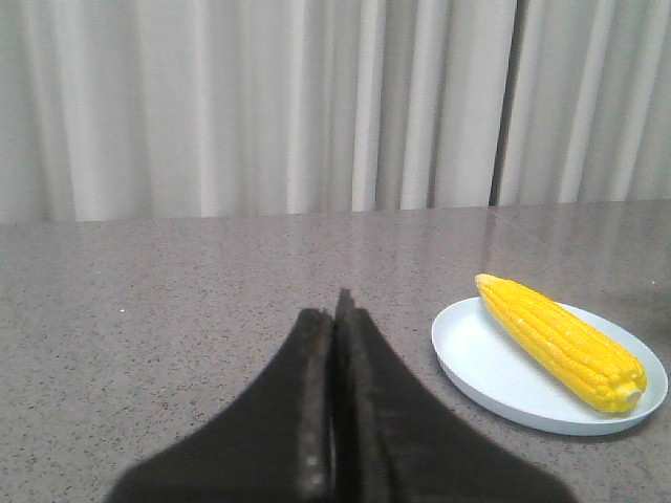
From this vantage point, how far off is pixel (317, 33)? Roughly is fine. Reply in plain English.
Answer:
I'd say 74 centimeters.
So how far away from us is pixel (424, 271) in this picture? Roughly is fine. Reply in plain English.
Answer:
62 centimeters, roughly.
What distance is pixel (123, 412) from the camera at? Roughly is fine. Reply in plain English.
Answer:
38 centimeters from the camera.
